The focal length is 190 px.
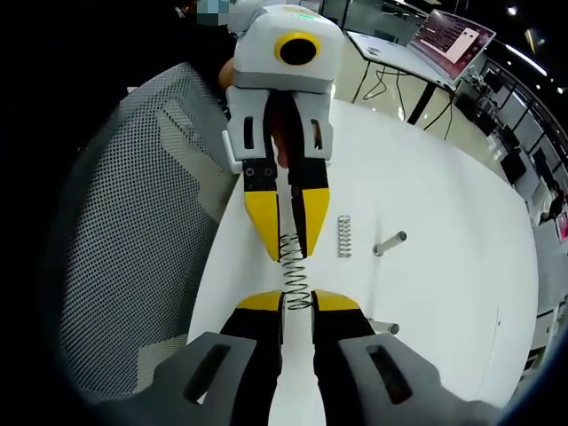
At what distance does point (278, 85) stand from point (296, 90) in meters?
0.016

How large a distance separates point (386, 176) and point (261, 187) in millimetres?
249

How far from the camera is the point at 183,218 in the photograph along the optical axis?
20.2 cm

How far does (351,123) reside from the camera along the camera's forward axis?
0.345 m

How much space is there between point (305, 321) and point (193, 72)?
0.318 m

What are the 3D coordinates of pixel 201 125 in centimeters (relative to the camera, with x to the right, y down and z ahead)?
(-11.4, -10.9, 20.2)

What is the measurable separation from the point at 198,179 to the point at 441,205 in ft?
1.323

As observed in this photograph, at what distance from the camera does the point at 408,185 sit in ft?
0.921

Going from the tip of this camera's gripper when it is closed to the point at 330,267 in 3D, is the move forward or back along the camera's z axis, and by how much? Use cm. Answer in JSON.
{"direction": "forward", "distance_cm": 8.5}

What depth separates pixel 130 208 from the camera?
13.6 cm

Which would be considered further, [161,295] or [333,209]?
[333,209]

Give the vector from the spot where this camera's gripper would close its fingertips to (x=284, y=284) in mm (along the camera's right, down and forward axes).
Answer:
(-11, 20, 73)

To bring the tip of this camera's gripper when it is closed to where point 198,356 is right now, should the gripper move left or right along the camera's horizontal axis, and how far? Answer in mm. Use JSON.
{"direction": "left", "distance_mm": 34}

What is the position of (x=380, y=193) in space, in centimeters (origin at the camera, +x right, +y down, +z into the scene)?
(13.7, -2.6, 26.6)

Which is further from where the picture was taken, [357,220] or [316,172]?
[357,220]

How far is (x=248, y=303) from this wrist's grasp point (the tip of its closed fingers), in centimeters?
4.7

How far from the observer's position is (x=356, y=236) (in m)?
0.231

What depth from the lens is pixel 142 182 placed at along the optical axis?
147 mm

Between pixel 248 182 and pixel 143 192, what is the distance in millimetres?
129

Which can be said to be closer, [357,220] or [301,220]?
[301,220]

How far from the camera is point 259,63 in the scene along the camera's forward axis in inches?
3.54

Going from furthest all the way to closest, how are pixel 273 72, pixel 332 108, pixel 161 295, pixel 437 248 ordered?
pixel 332 108 → pixel 437 248 → pixel 161 295 → pixel 273 72

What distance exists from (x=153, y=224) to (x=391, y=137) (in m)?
0.440

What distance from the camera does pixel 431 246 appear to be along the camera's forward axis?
0.231 meters

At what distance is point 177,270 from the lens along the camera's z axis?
0.633ft

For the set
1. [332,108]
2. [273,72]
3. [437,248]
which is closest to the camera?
[273,72]

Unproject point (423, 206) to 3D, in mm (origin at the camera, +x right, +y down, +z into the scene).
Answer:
(226, -8, 264)
